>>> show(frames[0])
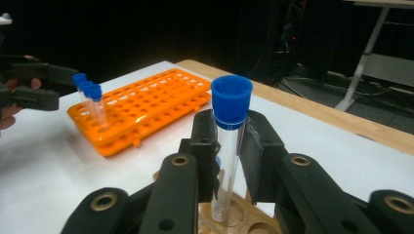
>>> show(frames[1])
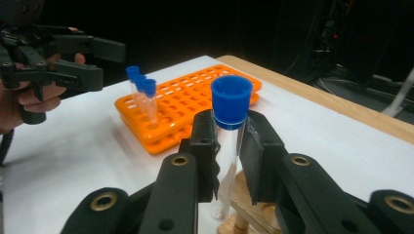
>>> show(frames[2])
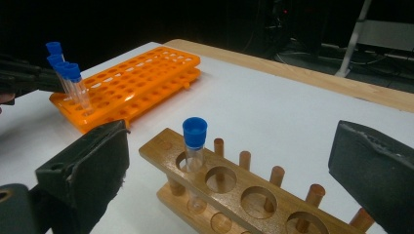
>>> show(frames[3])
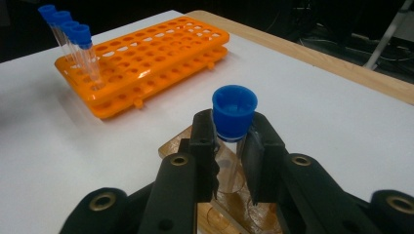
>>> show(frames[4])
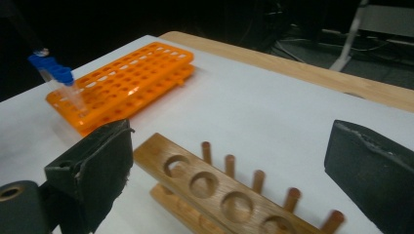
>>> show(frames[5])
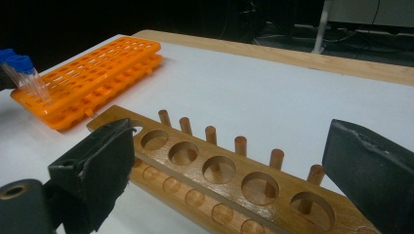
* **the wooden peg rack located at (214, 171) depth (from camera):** 6.3 inches
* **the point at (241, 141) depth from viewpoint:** 6.9 inches
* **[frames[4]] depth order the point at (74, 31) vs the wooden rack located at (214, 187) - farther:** the point at (74, 31)
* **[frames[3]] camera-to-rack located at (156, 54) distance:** 12.0 inches
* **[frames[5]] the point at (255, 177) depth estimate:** 5.6 inches
